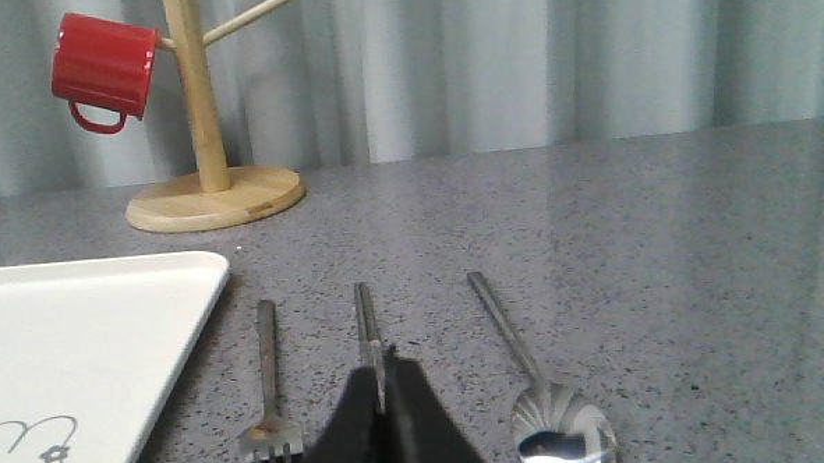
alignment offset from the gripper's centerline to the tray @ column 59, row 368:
Left by 6 inches; down by 5 inches.
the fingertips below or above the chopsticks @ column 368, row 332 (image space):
Below.
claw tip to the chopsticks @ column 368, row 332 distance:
9 inches.
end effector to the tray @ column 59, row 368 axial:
8 inches.
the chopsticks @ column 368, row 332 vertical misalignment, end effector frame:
Down by 4 inches.
